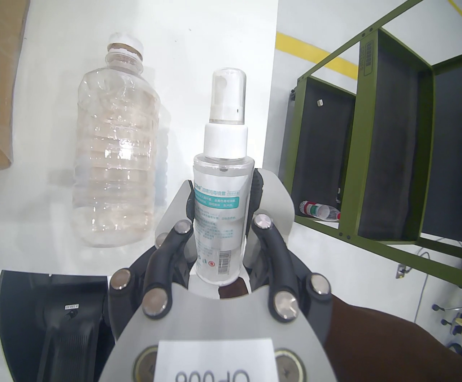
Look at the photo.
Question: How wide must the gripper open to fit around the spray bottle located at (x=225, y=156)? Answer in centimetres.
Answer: around 4 centimetres

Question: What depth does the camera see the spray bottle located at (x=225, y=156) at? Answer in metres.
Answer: around 0.10 metres

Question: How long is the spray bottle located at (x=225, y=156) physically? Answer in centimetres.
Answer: around 14 centimetres

